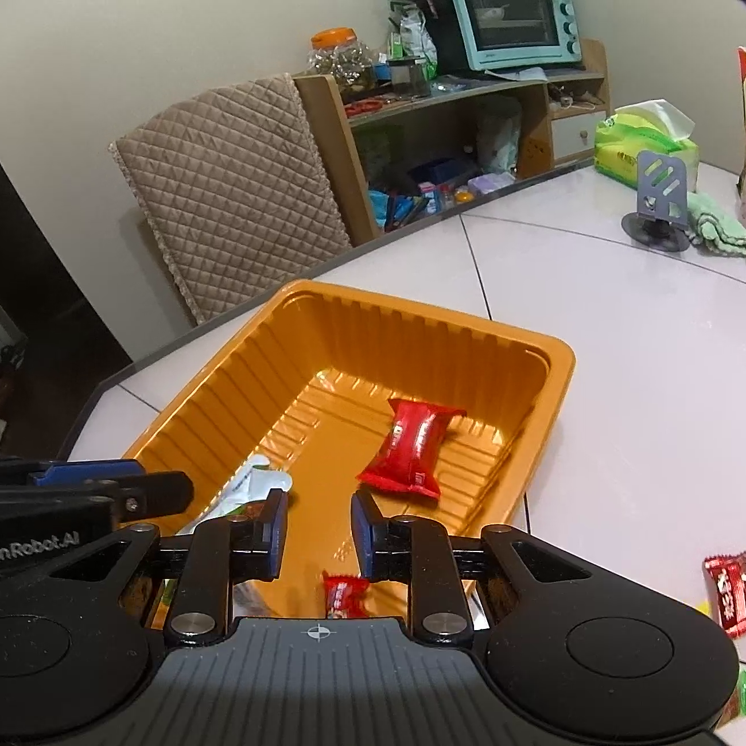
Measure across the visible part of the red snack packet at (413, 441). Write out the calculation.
Actual size ~ 5.8 cm
Edge pixels: (396, 495), (426, 401)
Size in the image = sqrt((426 - 396)**2 + (495 - 401)**2) = 99 px
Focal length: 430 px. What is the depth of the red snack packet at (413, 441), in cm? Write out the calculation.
Distance from the camera = focal length * actual size / size in the image = 430 * 5.8 / 99 = 25.2 cm
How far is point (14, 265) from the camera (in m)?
2.167
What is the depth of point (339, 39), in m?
0.781
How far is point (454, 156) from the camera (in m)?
1.144
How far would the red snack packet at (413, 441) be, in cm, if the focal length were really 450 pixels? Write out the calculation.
Distance from the camera = focal length * actual size / size in the image = 450 * 5.8 / 99 = 26.4 cm
